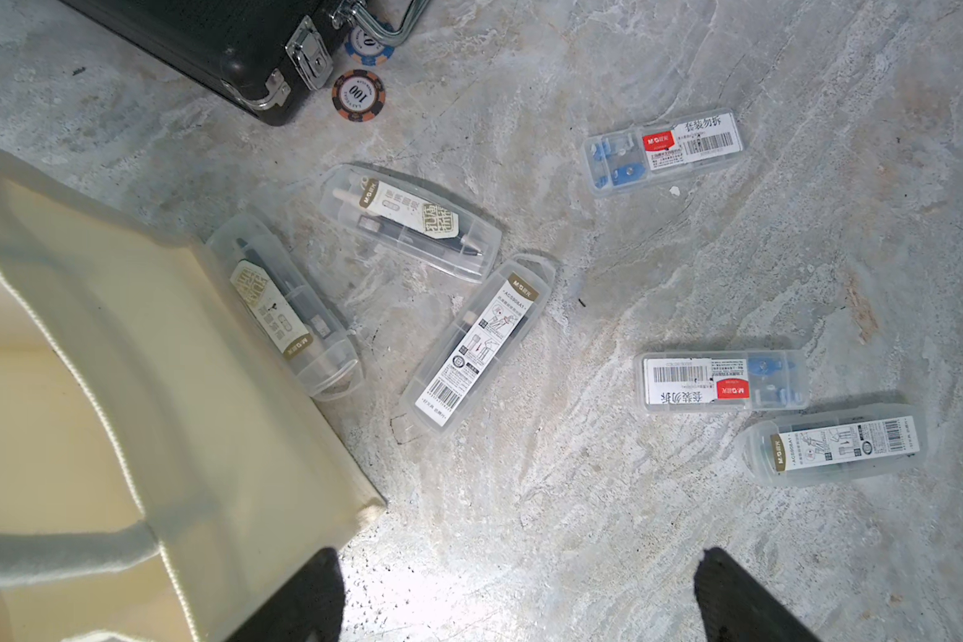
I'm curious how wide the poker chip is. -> 4.1 centimetres
